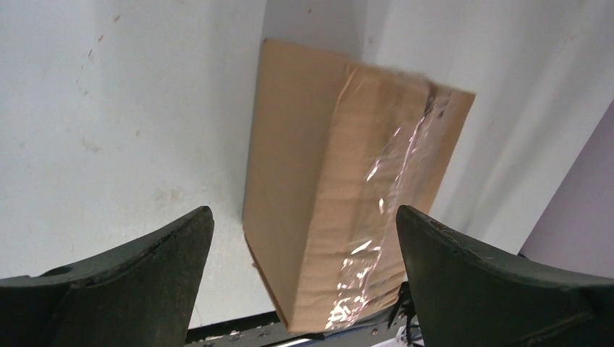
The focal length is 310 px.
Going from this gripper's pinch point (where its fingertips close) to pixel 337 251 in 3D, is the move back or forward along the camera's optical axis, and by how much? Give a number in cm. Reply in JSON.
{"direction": "forward", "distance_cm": 3.6}

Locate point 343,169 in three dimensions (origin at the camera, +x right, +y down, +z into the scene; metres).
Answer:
(0.017, -0.002, 0.158)

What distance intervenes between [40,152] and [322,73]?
19.1 cm

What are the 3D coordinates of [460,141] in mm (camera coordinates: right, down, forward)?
(196, -43, 401)

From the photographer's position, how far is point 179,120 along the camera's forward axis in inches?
9.09

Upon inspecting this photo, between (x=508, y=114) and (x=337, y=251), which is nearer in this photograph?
(x=337, y=251)

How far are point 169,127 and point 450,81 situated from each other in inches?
11.44

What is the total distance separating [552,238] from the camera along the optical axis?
2.193 feet

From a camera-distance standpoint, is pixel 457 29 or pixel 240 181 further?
pixel 457 29

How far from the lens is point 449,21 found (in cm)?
30.4

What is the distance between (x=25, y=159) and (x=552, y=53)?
564mm

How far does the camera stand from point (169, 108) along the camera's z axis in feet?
0.736

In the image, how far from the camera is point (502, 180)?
49.7 centimetres

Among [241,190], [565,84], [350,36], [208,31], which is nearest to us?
[208,31]

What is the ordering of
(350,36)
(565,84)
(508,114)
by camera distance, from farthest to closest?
1. (565,84)
2. (508,114)
3. (350,36)

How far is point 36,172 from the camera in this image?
20.5 cm

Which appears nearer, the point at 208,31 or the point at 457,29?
the point at 208,31

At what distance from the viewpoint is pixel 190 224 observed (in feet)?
0.395

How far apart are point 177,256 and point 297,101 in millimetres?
108

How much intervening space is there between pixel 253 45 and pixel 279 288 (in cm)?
17.8

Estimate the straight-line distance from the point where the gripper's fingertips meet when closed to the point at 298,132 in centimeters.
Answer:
5.1

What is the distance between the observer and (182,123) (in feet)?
0.764

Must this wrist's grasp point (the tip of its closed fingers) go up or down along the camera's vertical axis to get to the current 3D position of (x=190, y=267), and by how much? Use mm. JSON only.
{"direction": "down", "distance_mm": 18}

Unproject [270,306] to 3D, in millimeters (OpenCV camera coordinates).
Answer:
(-47, 161, 377)

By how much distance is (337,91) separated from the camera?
141 millimetres

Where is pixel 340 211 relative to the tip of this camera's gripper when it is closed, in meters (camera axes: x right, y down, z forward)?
(0.020, 0.003, 0.022)

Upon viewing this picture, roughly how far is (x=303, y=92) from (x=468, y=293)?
0.417ft
